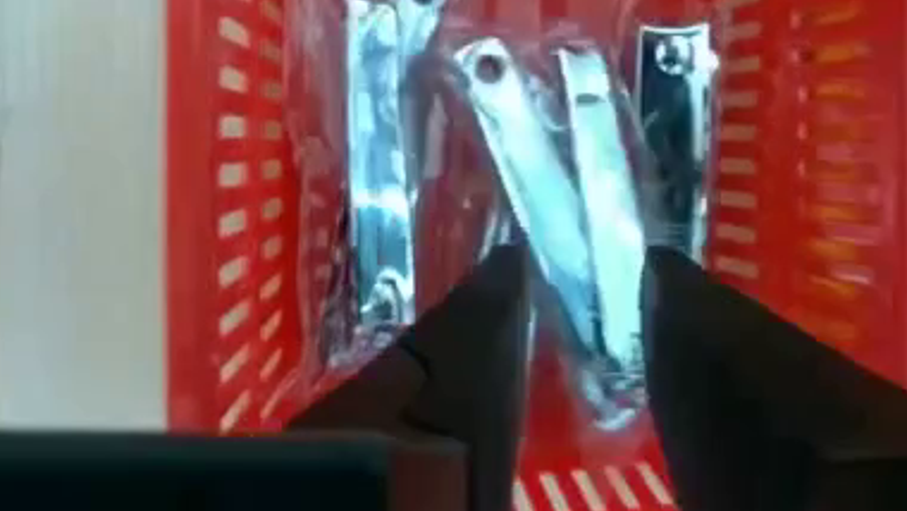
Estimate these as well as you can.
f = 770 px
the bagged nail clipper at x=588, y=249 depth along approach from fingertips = 1.5 inches.
